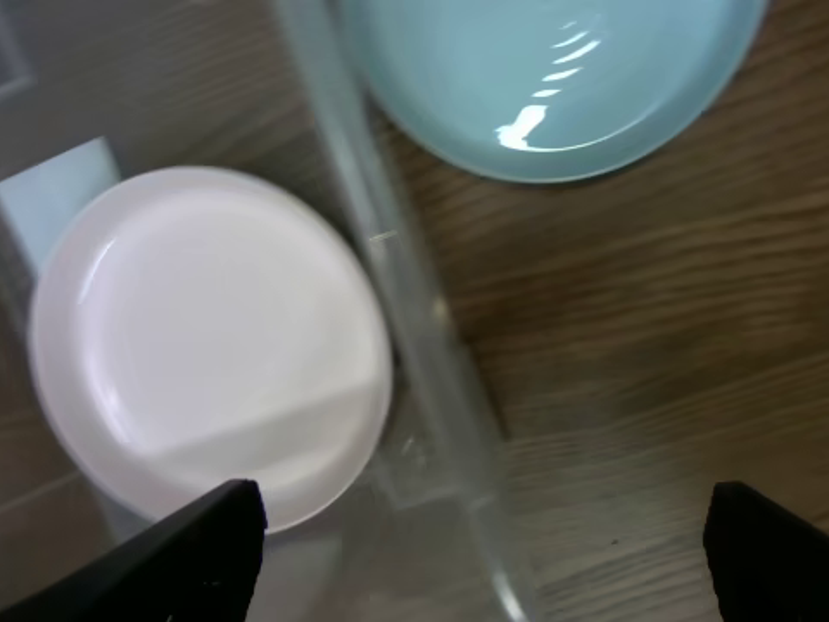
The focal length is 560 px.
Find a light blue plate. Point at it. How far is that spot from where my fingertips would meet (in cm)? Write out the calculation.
Where the fingertips would meet: at (473, 514), depth ≈ 9.5 cm
Light blue plate: at (539, 88), depth ≈ 26.7 cm
Ahead = object depth − fingertip depth = 26.7 − 9.5 = 17.2 cm
Right of the fingertips ≈ 3.1 cm
Down from the fingertips ≈ -14.0 cm
Distance = √(ahead² + right² + down²) = √(17.2² + 3.1² + (-14.0)²) = 22.4 cm
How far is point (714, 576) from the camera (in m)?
0.09
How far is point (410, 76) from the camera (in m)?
0.27
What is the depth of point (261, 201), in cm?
28.3
